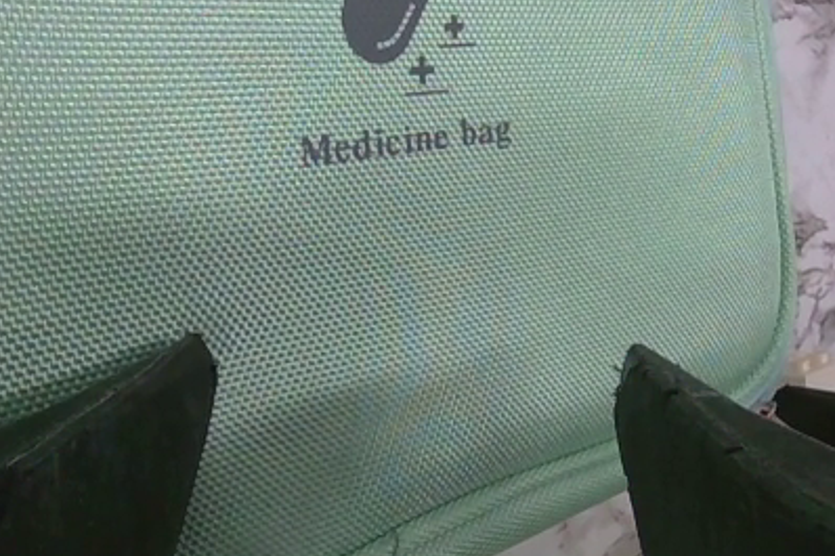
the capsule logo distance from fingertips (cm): 6.7
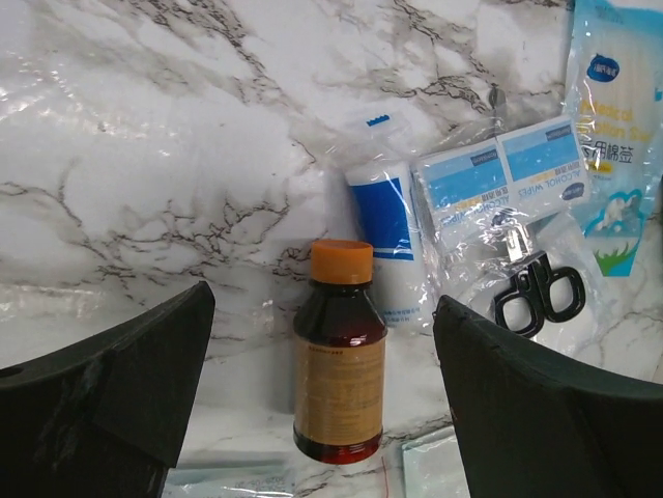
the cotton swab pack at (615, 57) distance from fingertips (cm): 24.4
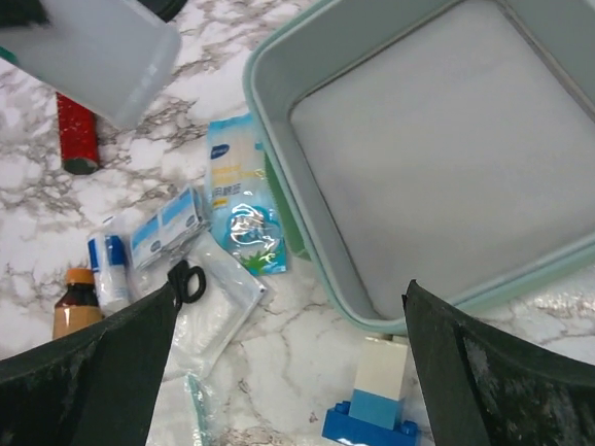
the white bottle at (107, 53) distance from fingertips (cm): 10.3
